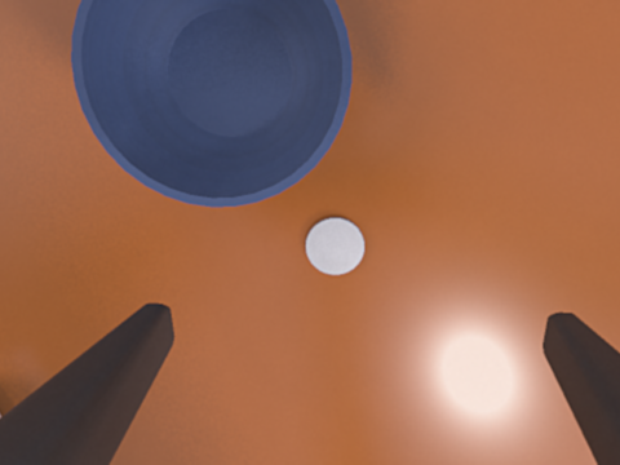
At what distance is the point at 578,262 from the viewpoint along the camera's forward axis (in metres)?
0.209

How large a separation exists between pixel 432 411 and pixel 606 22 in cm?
16.5

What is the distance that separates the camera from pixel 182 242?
215 mm

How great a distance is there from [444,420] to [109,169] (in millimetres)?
168

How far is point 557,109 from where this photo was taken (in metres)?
0.196

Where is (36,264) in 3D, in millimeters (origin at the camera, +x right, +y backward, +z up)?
(-105, -220, -12)

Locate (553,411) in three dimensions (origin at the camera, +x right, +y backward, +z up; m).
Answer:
(0.103, -0.225, -0.076)

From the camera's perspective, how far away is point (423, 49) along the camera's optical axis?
194 mm

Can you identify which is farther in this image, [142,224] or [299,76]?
[142,224]

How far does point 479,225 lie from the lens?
20.8 cm

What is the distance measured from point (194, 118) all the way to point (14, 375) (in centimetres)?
13.0

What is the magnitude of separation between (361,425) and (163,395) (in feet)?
0.272

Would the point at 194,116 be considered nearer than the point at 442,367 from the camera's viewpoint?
Yes

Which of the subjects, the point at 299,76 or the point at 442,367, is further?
the point at 442,367

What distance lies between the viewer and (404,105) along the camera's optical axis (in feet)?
0.653

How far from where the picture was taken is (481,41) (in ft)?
0.632

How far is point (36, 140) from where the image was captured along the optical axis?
0.209 metres

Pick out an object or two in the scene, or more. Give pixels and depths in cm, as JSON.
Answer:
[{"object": "bowl", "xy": [213, 92], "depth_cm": 19.8}, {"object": "coin", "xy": [335, 246], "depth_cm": 21.1}]
